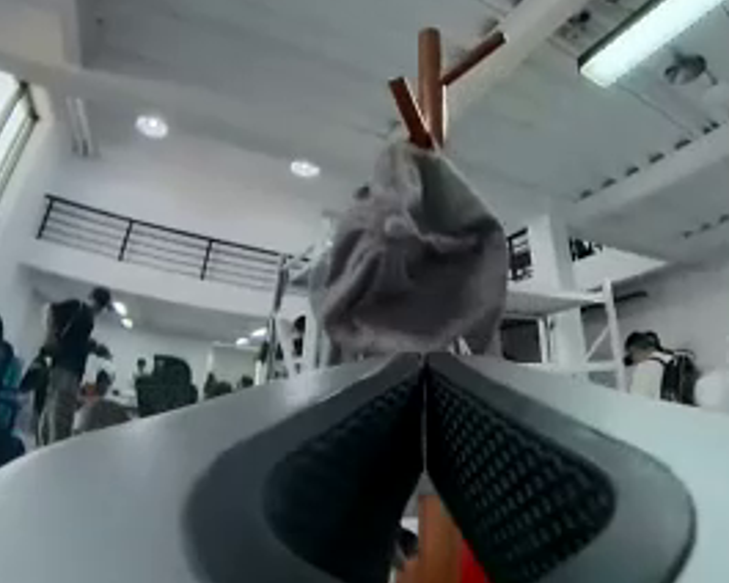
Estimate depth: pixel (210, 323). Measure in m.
~7.68 m
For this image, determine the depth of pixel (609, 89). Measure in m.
~1.97 m
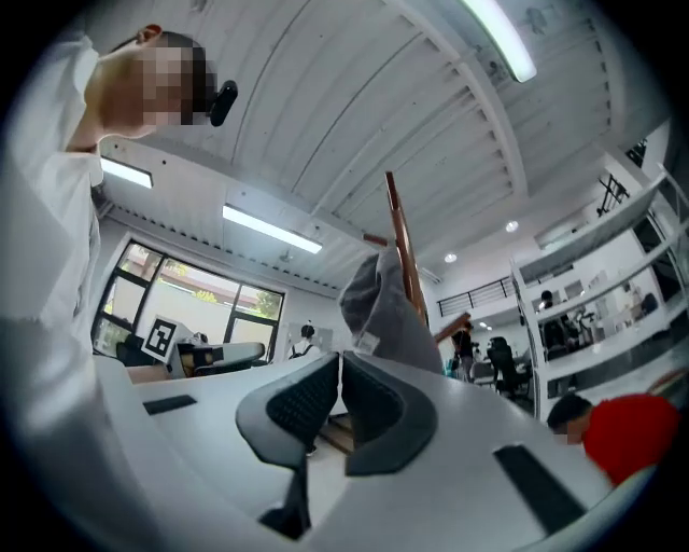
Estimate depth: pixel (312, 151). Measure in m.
~1.30 m
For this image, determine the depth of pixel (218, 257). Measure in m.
~2.67 m
